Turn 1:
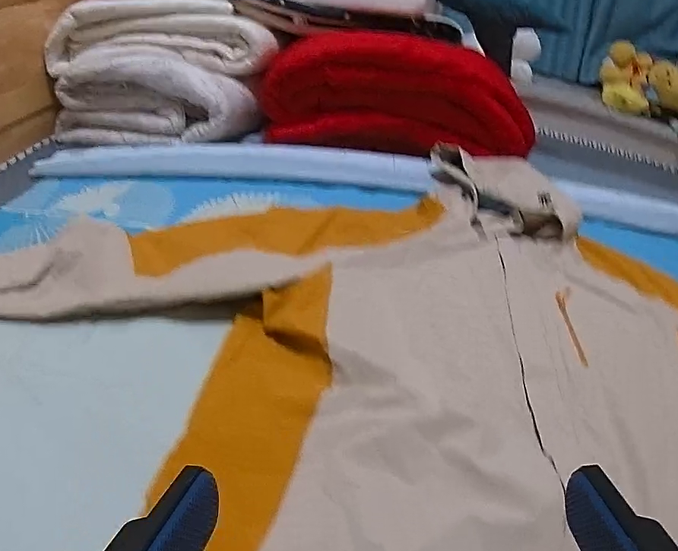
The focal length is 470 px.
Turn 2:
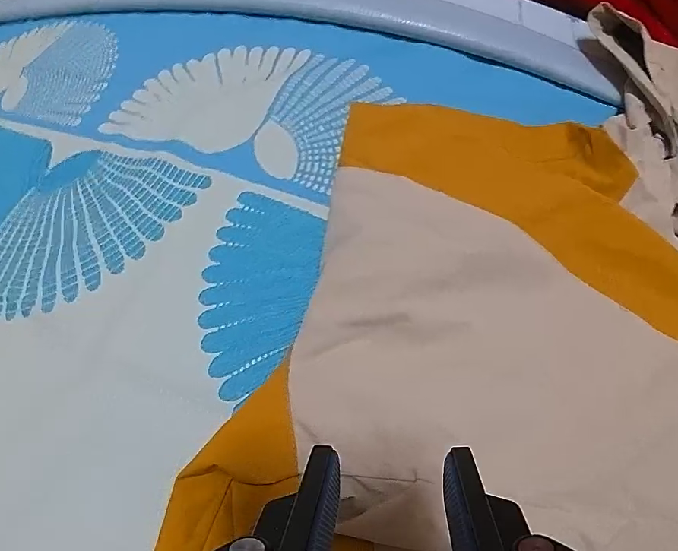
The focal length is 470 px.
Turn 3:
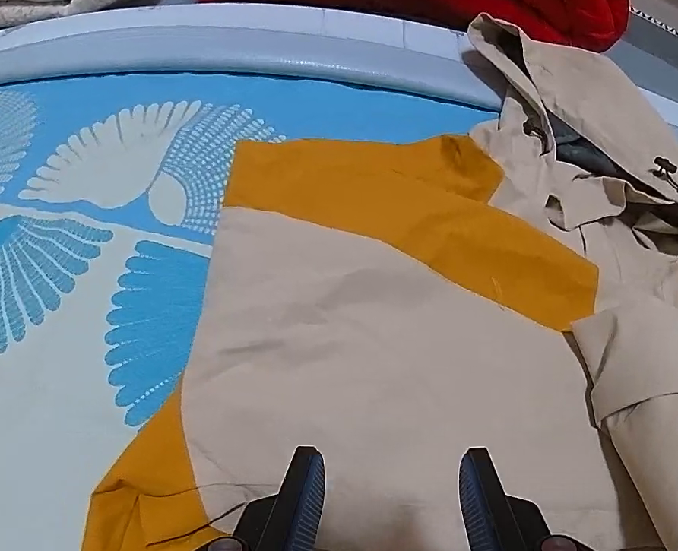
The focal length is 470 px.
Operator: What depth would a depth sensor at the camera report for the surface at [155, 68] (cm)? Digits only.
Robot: 44.6
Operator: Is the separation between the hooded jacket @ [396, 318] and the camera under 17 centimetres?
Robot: No.
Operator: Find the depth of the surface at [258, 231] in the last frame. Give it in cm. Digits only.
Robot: 29.0
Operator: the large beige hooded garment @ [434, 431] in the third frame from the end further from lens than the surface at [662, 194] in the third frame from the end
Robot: No.
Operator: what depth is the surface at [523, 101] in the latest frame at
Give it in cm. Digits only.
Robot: 41.8
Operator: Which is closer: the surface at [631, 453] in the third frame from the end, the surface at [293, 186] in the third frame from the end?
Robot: surface at [631, 453] in the third frame from the end
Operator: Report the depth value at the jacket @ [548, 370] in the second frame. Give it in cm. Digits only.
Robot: 22.6
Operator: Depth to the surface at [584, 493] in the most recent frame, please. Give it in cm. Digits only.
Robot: 22.9
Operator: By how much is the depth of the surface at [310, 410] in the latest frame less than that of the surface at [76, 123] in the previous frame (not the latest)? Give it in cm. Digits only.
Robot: 9.8
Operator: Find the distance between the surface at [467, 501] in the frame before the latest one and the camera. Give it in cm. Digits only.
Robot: 8.9
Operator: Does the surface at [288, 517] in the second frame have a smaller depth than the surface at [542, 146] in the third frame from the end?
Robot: Yes.
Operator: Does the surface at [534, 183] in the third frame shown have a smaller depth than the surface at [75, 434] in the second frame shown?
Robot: No.
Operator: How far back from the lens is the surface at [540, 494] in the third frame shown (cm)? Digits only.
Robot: 22.8
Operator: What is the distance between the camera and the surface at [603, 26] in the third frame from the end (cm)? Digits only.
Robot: 164.2
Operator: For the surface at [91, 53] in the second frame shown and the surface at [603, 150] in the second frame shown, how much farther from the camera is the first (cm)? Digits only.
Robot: 9.2
